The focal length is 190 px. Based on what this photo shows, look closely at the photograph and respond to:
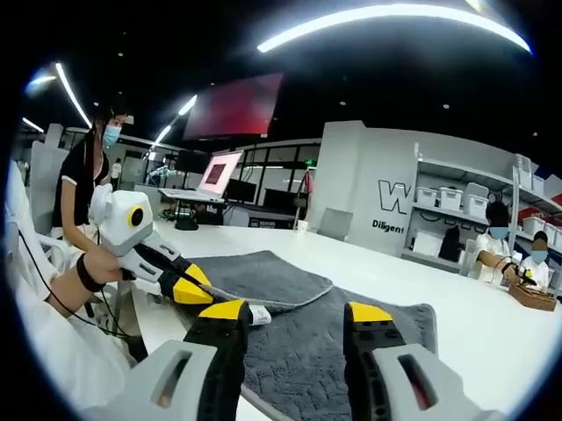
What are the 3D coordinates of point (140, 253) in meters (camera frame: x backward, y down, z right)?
(-0.183, 0.046, -0.201)

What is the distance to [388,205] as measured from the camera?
2534 mm

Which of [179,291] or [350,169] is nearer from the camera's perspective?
[179,291]

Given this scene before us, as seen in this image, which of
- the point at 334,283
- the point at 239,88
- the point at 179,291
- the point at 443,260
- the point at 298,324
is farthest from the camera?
the point at 443,260

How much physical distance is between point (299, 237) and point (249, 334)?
86.5 centimetres

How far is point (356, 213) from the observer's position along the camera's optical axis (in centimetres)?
282.9

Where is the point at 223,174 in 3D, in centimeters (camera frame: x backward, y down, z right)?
(-81.9, -20.9, -31.9)

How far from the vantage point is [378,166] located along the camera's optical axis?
2.64 metres

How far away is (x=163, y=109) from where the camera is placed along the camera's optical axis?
312.4 cm

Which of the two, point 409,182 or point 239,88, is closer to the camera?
point 239,88

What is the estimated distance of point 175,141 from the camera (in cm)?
456.3

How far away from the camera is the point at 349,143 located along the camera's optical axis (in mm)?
2747

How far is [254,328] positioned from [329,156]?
3.05 metres

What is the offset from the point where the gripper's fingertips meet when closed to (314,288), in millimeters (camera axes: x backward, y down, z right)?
(-239, 90, 38)

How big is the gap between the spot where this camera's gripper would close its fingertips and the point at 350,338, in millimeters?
59

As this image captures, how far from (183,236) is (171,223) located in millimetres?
192

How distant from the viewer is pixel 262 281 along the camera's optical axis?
354 millimetres

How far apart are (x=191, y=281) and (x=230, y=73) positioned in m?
3.14

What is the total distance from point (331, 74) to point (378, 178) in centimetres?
170.8

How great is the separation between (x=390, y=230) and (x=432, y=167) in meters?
1.14

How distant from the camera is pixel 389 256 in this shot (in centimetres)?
97.0

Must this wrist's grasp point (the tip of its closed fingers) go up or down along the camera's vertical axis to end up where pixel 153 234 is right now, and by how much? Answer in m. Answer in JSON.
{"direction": "up", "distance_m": 0.033}

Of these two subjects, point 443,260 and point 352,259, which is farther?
point 443,260

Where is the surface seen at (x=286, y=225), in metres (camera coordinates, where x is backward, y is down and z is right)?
(-3.077, 0.109, -0.074)

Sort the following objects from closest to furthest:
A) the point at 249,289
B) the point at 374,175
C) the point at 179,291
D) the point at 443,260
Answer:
the point at 179,291 < the point at 249,289 < the point at 443,260 < the point at 374,175

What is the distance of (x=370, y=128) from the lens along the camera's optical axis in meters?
2.72

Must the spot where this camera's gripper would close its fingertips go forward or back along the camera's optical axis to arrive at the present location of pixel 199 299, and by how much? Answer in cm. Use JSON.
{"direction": "forward", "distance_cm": 5.3}
